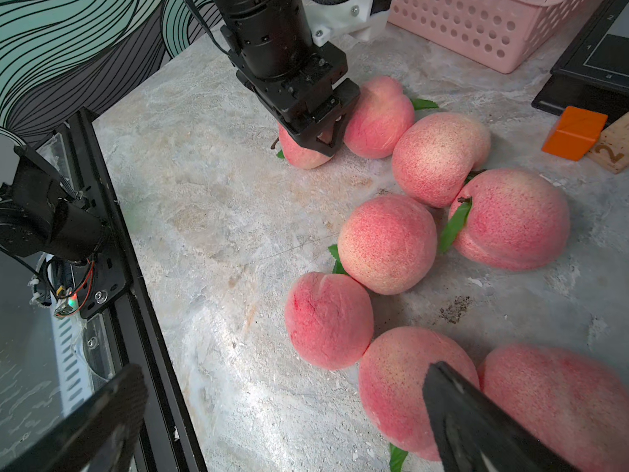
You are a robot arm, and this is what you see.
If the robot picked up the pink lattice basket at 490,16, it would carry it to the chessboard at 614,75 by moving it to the right in the frame.
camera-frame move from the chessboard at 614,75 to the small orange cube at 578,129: 3.1 cm to the left, 4.4 cm down and 0.1 cm forward
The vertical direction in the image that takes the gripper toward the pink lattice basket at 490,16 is up.
